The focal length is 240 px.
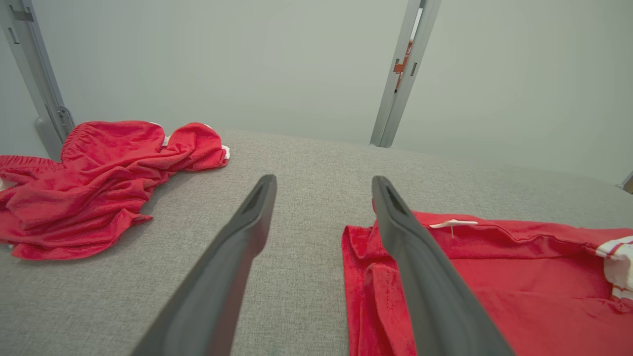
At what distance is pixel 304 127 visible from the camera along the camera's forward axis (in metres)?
0.764

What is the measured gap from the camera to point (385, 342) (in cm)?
16.2

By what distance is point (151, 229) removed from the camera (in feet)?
0.752

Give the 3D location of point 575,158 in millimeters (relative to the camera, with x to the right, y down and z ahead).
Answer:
(917, -46, 815)

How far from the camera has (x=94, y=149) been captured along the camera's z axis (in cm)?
26.8

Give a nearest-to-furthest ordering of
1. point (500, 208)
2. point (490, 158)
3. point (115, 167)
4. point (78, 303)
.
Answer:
point (78, 303) → point (115, 167) → point (500, 208) → point (490, 158)

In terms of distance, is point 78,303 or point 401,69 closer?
point 78,303

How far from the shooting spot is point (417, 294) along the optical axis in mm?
63

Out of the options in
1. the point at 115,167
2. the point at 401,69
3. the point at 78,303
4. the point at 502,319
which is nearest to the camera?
the point at 78,303

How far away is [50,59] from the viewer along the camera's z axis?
25.60 inches

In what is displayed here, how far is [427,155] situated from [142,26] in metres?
0.775

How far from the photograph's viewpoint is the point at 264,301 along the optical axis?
0.188 metres

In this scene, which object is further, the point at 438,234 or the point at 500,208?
the point at 500,208

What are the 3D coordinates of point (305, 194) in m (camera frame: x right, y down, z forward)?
(-0.013, 0.028, 0.299)

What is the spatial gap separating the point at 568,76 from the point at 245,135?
0.925m

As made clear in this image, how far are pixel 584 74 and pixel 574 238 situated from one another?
75.8 centimetres

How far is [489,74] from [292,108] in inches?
22.67

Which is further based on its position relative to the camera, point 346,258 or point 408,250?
point 346,258

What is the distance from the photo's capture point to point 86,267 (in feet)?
0.624

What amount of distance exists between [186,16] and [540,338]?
0.853 metres

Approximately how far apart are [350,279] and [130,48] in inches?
32.09

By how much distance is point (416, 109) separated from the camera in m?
0.733

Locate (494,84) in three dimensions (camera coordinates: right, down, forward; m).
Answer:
(0.520, -0.253, 0.690)
